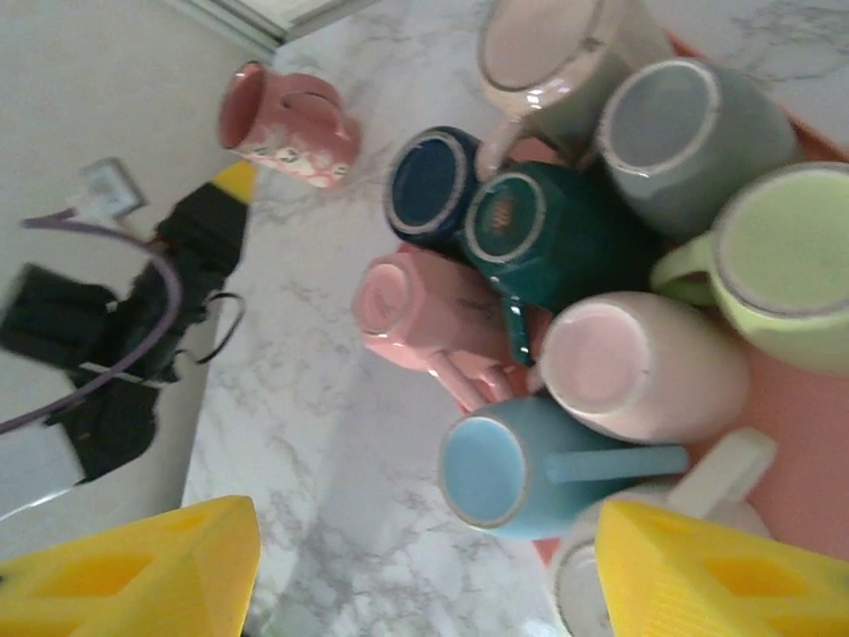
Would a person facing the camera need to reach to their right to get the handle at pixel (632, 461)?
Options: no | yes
no
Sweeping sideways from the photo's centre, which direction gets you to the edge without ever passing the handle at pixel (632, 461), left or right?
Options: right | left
left
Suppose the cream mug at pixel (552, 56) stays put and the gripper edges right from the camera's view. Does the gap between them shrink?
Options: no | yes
yes
